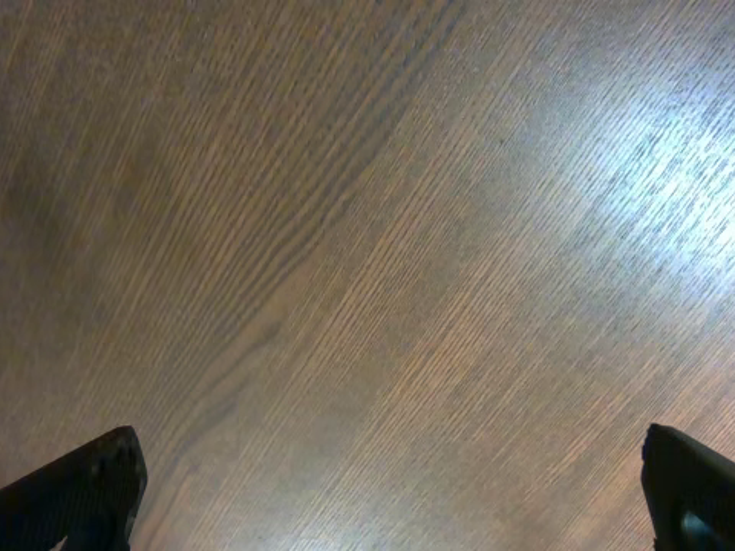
The point at (619, 247) is how far from the point at (432, 496)?
a. 17.5cm b. 8.8cm
Answer: a
How far away from the viewer does the point at (270, 35) sit?
a. 35.1cm b. 20.6cm
Answer: b
At what distance from the camera does the point at (597, 28) appear?
a. 7.7cm b. 12.7cm c. 20.9cm
Answer: c
What's the depth of the point at (688, 72) in this frame?
a. 21.6cm b. 46.6cm c. 100.5cm d. 10.0cm
Answer: a
